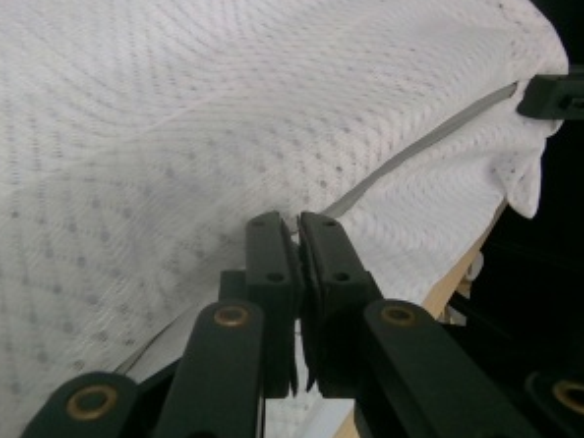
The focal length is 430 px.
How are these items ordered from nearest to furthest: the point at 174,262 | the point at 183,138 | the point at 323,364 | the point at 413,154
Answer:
the point at 323,364 → the point at 174,262 → the point at 183,138 → the point at 413,154

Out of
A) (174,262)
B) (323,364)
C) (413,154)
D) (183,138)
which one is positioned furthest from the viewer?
(413,154)

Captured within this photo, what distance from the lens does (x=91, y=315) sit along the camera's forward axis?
0.358 ft

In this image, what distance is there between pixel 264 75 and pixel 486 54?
9.2 cm

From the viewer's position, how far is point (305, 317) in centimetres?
8.8

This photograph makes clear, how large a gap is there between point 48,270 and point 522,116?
20.7cm

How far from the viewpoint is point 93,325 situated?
105mm

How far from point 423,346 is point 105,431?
45 mm

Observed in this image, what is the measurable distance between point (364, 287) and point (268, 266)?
19 millimetres

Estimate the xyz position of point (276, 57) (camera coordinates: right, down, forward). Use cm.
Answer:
(-0.6, -6.2, 16.6)

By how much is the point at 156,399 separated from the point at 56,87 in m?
0.107

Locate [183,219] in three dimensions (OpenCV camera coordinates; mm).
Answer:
(-30, 0, 115)

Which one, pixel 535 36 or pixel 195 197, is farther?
pixel 535 36

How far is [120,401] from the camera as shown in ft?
0.180

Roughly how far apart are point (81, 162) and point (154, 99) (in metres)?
0.034

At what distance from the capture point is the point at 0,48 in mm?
115

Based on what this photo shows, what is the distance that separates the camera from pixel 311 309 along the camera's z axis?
0.085 meters

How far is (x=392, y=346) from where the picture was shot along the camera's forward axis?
6.5cm

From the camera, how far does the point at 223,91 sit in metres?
0.154

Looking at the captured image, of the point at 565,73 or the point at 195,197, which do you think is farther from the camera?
the point at 565,73

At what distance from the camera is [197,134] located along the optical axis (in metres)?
0.139

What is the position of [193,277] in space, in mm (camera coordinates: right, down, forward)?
(-26, 16, 112)
